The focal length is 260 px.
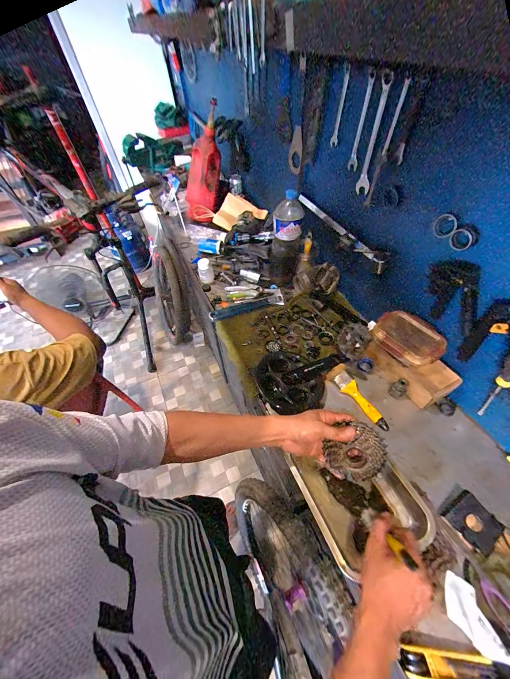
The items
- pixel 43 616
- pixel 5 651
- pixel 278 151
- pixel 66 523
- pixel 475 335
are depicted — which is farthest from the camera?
pixel 278 151

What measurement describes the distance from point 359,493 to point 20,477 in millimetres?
530

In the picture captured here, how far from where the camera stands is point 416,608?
1.129 ft

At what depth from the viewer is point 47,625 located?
0.516 feet

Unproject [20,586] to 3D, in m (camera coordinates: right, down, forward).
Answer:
(-0.143, 0.150, 0.157)

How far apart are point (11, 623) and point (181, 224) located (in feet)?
3.932

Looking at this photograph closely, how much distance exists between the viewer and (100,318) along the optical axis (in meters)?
1.979

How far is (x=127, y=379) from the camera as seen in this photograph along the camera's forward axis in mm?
1749

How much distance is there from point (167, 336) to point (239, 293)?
3.601ft

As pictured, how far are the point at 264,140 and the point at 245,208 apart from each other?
0.256 m

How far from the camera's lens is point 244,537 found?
107.7cm

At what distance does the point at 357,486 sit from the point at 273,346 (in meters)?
0.392

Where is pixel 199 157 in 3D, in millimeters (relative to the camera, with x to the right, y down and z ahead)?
(-210, -688, 974)

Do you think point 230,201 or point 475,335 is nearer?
point 475,335

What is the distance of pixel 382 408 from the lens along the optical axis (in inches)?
24.42

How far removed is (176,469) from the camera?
1302 millimetres

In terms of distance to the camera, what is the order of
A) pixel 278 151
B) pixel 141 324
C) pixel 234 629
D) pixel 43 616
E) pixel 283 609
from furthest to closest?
pixel 141 324
pixel 278 151
pixel 283 609
pixel 234 629
pixel 43 616

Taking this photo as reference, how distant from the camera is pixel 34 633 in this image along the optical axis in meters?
0.150

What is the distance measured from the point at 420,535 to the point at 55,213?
172.9 cm

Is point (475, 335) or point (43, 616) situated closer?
point (43, 616)

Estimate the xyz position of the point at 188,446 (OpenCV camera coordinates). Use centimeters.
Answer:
(-10.9, 17.3, 41.8)

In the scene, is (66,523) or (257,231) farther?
(257,231)

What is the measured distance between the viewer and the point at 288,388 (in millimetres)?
664
